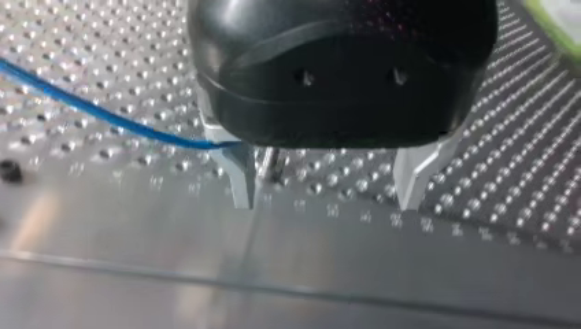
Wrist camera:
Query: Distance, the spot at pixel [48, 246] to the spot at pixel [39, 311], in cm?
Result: 3.1 cm
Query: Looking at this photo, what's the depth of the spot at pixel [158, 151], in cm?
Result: 24.2 cm
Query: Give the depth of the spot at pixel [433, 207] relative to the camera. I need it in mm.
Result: 268 mm
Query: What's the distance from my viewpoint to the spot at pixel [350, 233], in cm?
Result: 23.5 cm
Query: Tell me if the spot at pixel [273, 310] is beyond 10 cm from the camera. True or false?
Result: true
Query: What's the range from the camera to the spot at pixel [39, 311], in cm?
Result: 16.6 cm
